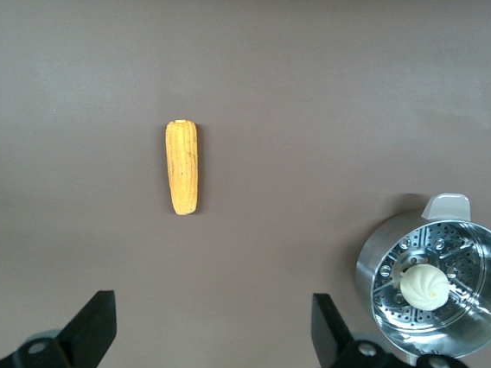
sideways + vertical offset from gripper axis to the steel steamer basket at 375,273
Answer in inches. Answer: 9.0 inches right; 5.1 inches down.
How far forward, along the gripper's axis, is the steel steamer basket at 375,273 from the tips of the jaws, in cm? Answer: 34.3 centimetres.
